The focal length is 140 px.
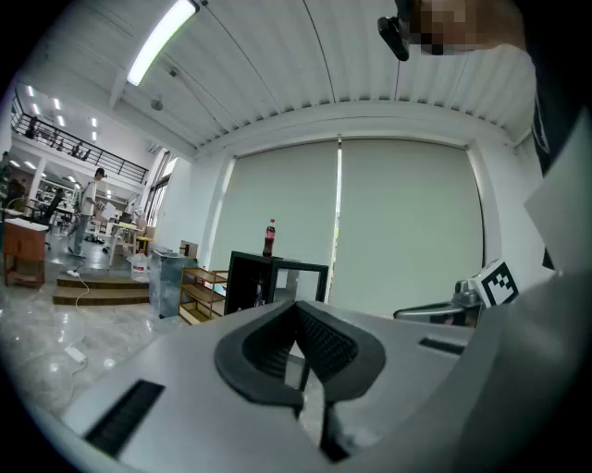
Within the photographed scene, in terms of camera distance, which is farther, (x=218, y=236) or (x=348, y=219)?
(x=218, y=236)

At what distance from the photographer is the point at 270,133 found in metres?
1.792

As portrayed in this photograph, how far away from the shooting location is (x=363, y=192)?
139.1 cm

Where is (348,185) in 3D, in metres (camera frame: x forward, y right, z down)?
(1.465, 0.595, -0.554)

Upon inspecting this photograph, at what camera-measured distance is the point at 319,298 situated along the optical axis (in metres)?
0.848

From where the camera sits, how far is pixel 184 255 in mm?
1815

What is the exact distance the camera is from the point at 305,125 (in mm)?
1587

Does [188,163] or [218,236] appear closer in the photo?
[218,236]

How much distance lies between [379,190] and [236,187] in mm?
2015

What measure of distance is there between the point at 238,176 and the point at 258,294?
188.8cm

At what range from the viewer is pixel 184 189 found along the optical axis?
7.880 feet

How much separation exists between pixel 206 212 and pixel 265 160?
3.996ft

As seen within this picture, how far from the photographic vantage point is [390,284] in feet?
3.750

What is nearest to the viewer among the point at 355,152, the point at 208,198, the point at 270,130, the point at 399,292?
the point at 399,292

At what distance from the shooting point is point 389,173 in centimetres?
131.8

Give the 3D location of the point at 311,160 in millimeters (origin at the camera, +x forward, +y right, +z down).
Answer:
(1691, 209, -970)

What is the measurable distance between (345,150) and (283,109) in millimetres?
1057
